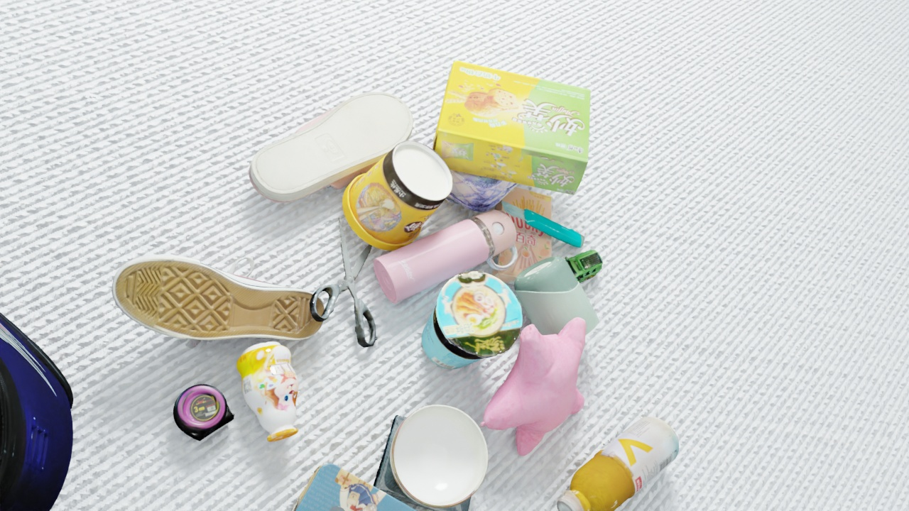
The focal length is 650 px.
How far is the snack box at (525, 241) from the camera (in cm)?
97.9
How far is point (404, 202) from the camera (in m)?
0.82
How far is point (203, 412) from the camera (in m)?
0.71
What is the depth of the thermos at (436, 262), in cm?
88.9
